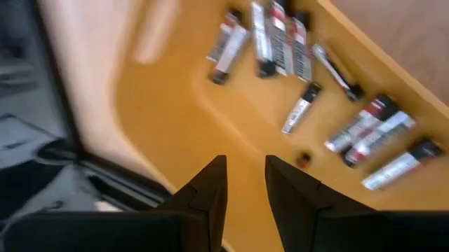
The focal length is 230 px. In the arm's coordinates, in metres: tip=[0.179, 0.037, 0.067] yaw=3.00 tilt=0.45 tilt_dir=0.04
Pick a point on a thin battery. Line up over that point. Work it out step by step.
Thin battery: pixel (303, 105)
Where the gripper would land: (285, 113)
Offset right in the picture ≈ 0.014 m
Offset up in the picture ≈ 0.011 m
Picture right, in the arm's axes = (cos(yaw), sin(yaw)) = (cos(3.00), sin(3.00)) = (-0.990, 0.141)
Picture up, in the arm's axes = (-sin(yaw), cos(yaw)) = (-0.141, -0.990)
Move = offset right · picture right + offset up · picture up = 0.014 · (-0.990, 0.141) + 0.011 · (-0.141, -0.990) = (-0.015, -0.009) m
New position = tip + move = (0.179, 0.037) + (-0.015, -0.009) = (0.164, 0.028) m
Distance to move = √((-0.015)² + (-0.009)²) = 0.017 m
Lined up already (within 0.02 m)? 0.017 < 0.02, so yes
